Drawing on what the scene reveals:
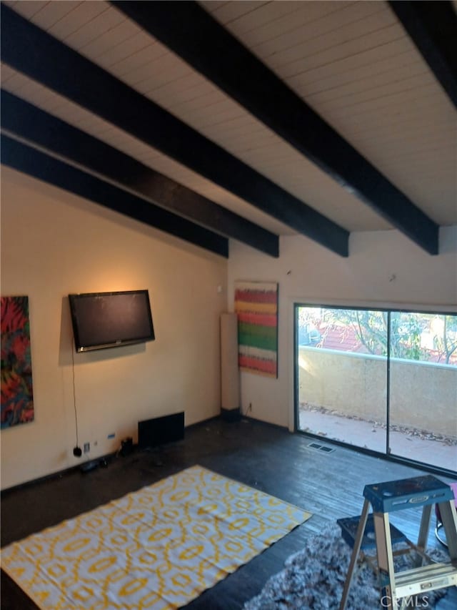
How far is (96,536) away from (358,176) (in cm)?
360

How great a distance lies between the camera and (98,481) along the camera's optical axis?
483 cm

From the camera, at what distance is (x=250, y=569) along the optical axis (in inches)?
135

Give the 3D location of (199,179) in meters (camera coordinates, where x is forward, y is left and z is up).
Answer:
(4.30, 0.27, 1.18)

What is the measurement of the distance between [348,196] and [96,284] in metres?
2.85

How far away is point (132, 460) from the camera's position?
5.31 metres

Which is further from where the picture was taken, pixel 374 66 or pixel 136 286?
pixel 136 286

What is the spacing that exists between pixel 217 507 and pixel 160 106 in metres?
3.47

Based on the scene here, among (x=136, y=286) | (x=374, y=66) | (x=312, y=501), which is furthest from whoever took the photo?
(x=136, y=286)

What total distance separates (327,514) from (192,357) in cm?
279

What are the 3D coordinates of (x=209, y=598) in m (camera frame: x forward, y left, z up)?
(3.14, 0.13, -2.01)

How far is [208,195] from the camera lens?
4.82m

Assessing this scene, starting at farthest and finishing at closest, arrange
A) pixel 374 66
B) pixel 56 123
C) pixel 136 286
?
pixel 136 286 > pixel 56 123 > pixel 374 66

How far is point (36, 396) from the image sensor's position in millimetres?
4688

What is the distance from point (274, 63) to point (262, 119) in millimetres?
307

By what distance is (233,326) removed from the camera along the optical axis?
6480 millimetres

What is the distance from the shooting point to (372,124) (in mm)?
2941

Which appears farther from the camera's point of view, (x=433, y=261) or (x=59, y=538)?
(x=433, y=261)

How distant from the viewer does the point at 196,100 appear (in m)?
3.03

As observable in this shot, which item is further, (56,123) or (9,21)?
(56,123)

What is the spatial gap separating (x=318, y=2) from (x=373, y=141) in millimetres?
1277

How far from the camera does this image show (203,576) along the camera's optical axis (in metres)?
3.36

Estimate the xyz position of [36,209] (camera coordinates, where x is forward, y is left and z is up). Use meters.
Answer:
(4.57, 1.92, 0.96)
